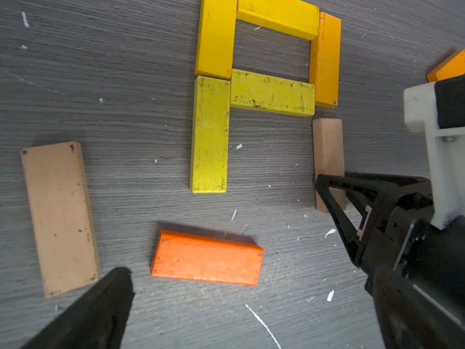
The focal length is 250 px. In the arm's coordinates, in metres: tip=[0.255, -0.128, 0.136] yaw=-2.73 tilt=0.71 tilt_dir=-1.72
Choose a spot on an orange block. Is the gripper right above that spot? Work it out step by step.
Orange block: pixel (191, 257)
Where the gripper would land: (183, 224)
Offset right in the picture: about 0.004 m
Offset up in the picture: about -0.021 m
Picture right, in the arm's axes = (cos(yaw), sin(yaw)) = (cos(-2.73), sin(-2.73)) = (-0.916, -0.400)
Picture up, in the arm's axes = (-sin(yaw), cos(yaw)) = (0.400, -0.916)
Move = offset right * picture right + offset up * picture up = 0.004 * (-0.916, -0.400) + (-0.021) * (0.400, -0.916) = (-0.012, 0.018) m
Target = tip + move = (0.255, -0.128) + (-0.012, 0.018) = (0.243, -0.110) m
Distance to move = sqrt((-0.012)^2 + 0.018^2) = 0.022 m
Lined up (within 0.02 m)? 0.022 >= 0.02, so no
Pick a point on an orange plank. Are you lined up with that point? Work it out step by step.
Orange plank: pixel (325, 43)
Where the gripper would land: (183, 224)
Offset right in the picture: about 0.139 m
Offset up in the picture: about 0.164 m
Picture right, in the arm's axes = (cos(yaw), sin(yaw)) = (cos(-2.73), sin(-2.73)) = (-0.916, -0.400)
Picture up, in the arm's axes = (-sin(yaw), cos(yaw)) = (0.400, -0.916)
Move = offset right * picture right + offset up * picture up = 0.139 * (-0.916, -0.400) + 0.164 * (0.400, -0.916) = (-0.062, -0.206) m
Target = tip + move = (0.255, -0.128) + (-0.062, -0.206) = (0.193, -0.334) m
Distance to move = sqrt((-0.062)^2 + (-0.206)^2) = 0.215 m
Lined up (within 0.02 m)? 0.215 >= 0.02, so no
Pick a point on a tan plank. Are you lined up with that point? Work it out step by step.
Tan plank: pixel (53, 167)
Where the gripper would land: (183, 224)
Offset right in the picture: about -0.086 m
Offset up in the picture: about 0.043 m
Picture right, in the arm's axes = (cos(yaw), sin(yaw)) = (cos(-2.73), sin(-2.73)) = (-0.916, -0.400)
Picture up, in the arm's axes = (-sin(yaw), cos(yaw)) = (0.400, -0.916)
Move = offset right * picture right + offset up * picture up = -0.086 * (-0.916, -0.400) + 0.043 * (0.400, -0.916) = (0.096, -0.005) m
Target = tip + move = (0.255, -0.128) + (0.096, -0.005) = (0.351, -0.133) m
Distance to move = sqrt(0.096^2 + (-0.005)^2) = 0.096 m
Lined up (within 0.02 m)? 0.096 >= 0.02, so no
